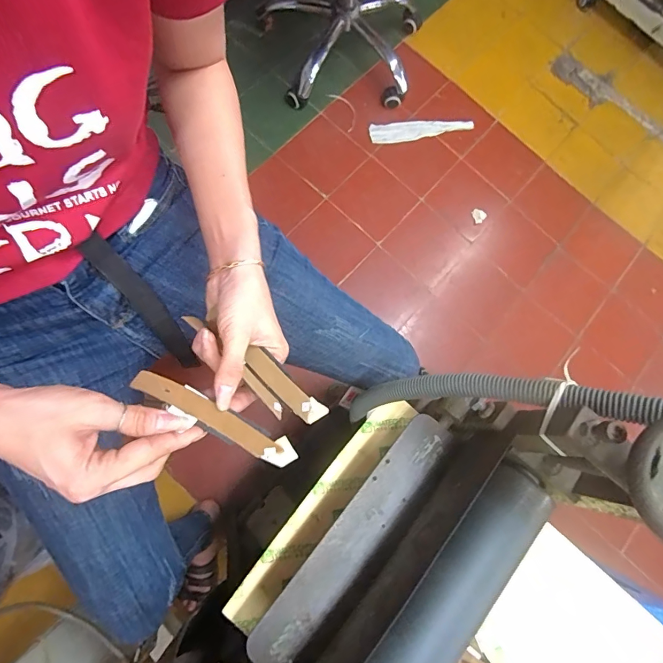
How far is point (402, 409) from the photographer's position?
54.0cm

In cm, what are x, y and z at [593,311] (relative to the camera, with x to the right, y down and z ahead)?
(74.3, -5.5, 116.3)

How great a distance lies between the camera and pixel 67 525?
44.2cm

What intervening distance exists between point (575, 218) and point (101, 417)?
136.2 centimetres

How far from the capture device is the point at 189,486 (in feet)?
3.150

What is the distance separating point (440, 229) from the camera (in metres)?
1.174

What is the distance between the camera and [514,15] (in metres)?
1.323

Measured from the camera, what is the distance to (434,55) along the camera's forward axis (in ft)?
4.404

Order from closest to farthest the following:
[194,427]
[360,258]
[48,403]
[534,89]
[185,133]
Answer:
1. [48,403]
2. [194,427]
3. [185,133]
4. [360,258]
5. [534,89]

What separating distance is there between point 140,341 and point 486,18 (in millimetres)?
1541

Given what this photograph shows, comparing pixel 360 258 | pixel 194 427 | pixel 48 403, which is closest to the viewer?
pixel 48 403

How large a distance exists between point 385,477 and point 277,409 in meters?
0.189

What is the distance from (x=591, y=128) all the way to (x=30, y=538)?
174.5 centimetres

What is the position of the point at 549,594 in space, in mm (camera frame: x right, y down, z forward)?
(279, 336, 525)

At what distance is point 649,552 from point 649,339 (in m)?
0.577

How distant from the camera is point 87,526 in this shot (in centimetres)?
44.8

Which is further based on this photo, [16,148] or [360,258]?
[360,258]

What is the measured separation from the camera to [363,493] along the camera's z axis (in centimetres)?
44.4

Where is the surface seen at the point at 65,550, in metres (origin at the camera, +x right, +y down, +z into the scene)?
(-0.289, 0.238, 0.446)

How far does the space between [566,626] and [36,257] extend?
71.4 cm

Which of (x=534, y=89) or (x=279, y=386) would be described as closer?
(x=279, y=386)

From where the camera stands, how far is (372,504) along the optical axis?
1.445 feet
